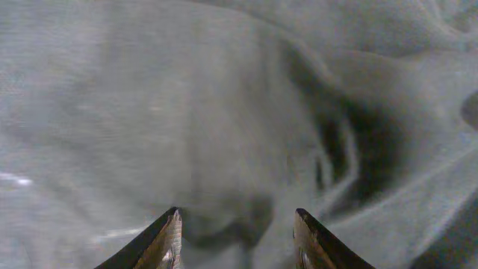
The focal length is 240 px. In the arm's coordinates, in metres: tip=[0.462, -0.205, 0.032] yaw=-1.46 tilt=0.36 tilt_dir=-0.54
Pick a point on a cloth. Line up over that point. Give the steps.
Cloth: at (228, 108)
Where the gripper would land: (221, 183)
Error right in the image: about 0.004 m
Error up in the image: about 0.041 m
Image right, in the arm's axes = (cos(yaw), sin(yaw)) = (cos(-1.46), sin(-1.46)) = (0.111, -0.994)
Image up, in the arm's axes = (-sin(yaw), cos(yaw)) = (0.994, 0.111)
Move = error right * image right + error up * image up = 0.004 * (0.111, -0.994) + 0.041 * (0.994, 0.111) = (0.041, 0.001) m
Goal = tip + move = (0.462, -0.205) + (0.041, 0.001) = (0.503, -0.204) m
Distance to move = sqrt(0.041^2 + 0.001^2) = 0.041 m
Lined up before the move (within 0.02 m)? 0.041 >= 0.02, so no
